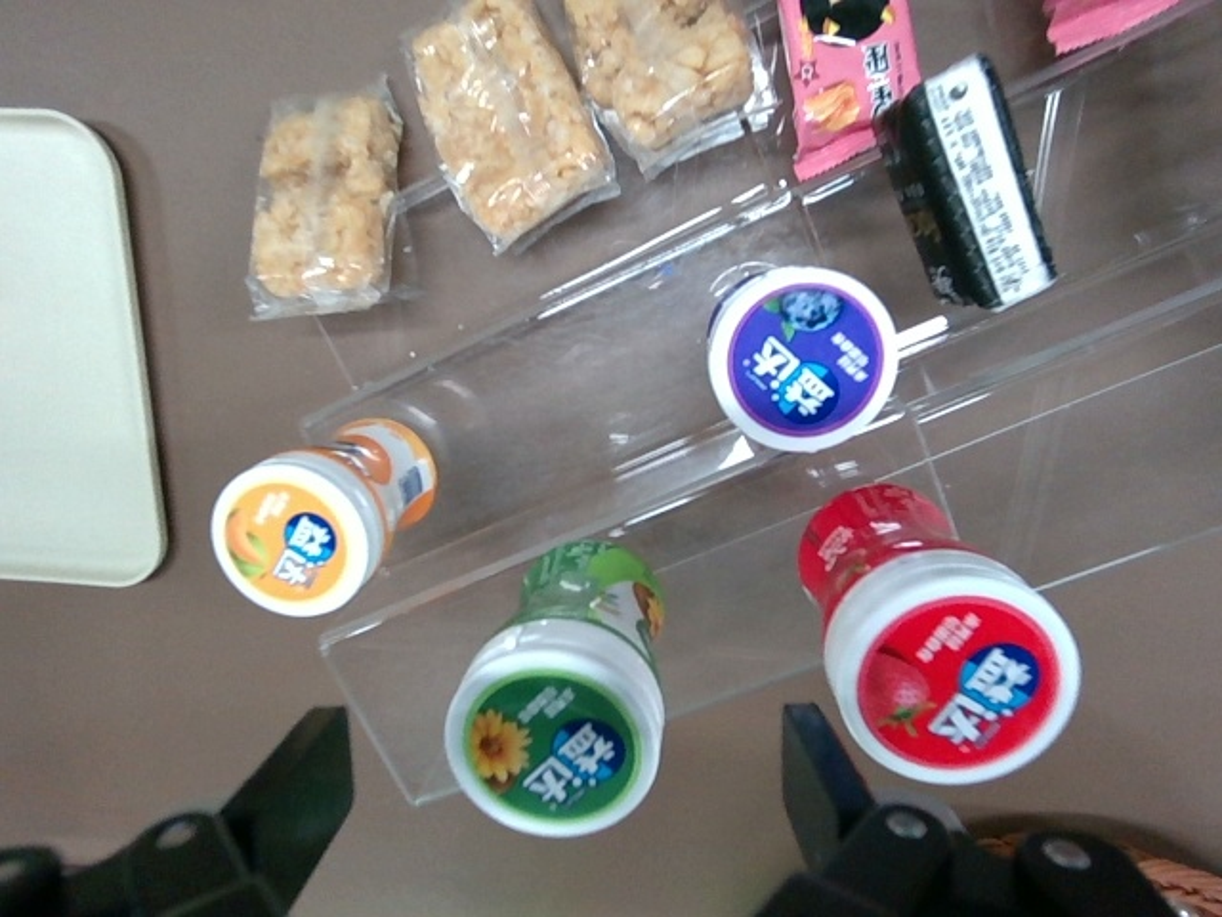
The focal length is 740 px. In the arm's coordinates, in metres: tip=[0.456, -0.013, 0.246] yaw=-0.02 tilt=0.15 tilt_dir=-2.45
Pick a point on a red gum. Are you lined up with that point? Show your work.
Red gum: pixel (936, 640)
Where the gripper would land: (596, 642)
Offset right in the picture ≈ 0.080 m
Offset up in the picture ≈ 0.006 m
Picture right, in the arm's axes = (cos(yaw), sin(yaw)) = (cos(-0.02), sin(-0.02)) = (1.000, -0.020)
Picture up, in the arm's axes = (-sin(yaw), cos(yaw)) = (0.020, 1.000)
Move = offset right × picture right + offset up × picture up = 0.080 × (1.000, -0.020) + 0.006 × (0.020, 1.000) = (0.080, 0.004) m
New position = tip + move = (0.456, -0.013) + (0.080, 0.004) = (0.536, -0.009) m
Distance to move = √(0.080² + 0.004²) = 0.080 m
Lined up (within 0.02 m)? 0.080 ≥ 0.02, so no
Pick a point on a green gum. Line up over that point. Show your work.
Green gum: pixel (558, 713)
Where the gripper would land: (596, 642)
Offset right in the picture ≈ -0.009 m
Offset up in the picture ≈ -0.015 m
Picture right, in the arm's axes = (cos(yaw), sin(yaw)) = (cos(-0.02), sin(-0.02)) = (1.000, -0.020)
Picture up, in the arm's axes = (-sin(yaw), cos(yaw)) = (0.020, 1.000)
Move = offset right × picture right + offset up × picture up = -0.009 × (1.000, -0.020) + (-0.015) × (0.020, 1.000) = (-0.009, -0.015) m
New position = tip + move = (0.456, -0.013) + (-0.009, -0.015) = (0.447, -0.028) m
Distance to move = √((-0.009)² + (-0.015)²) = 0.017 m
Lined up already (within 0.02 m)? 0.017 < 0.02, so yes
